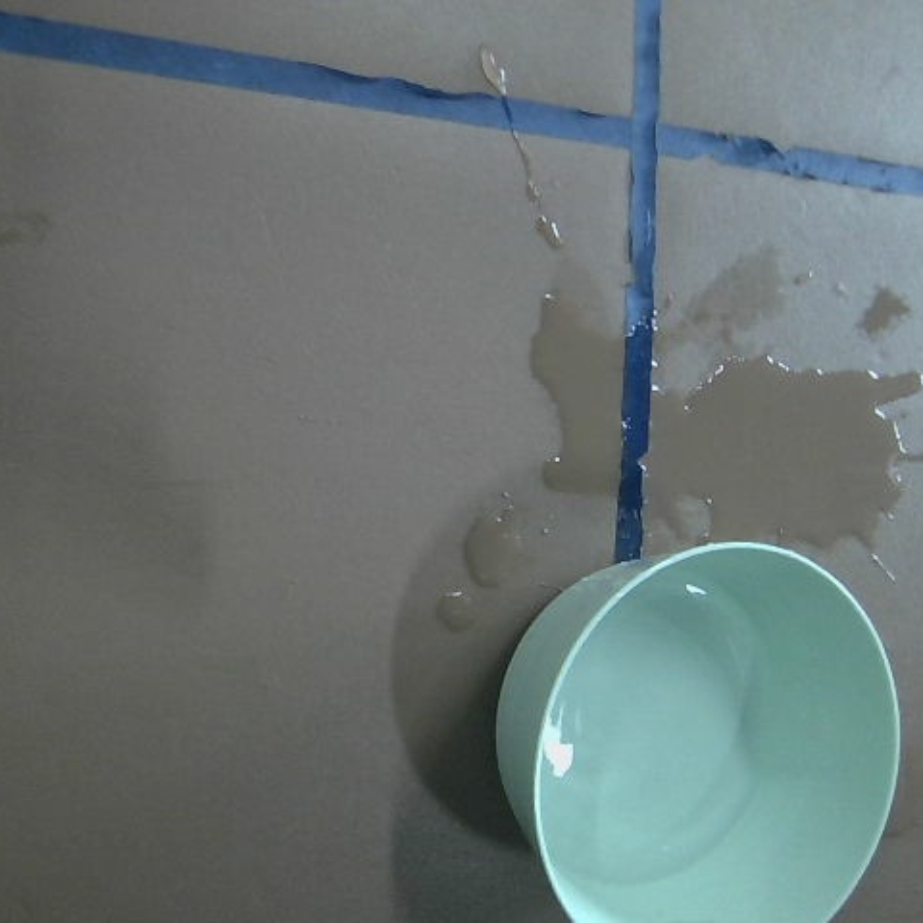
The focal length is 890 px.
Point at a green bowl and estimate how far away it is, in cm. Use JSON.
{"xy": [700, 716], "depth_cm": 28.1}
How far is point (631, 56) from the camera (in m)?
0.277
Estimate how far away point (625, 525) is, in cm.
28.1
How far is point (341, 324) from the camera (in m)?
0.252
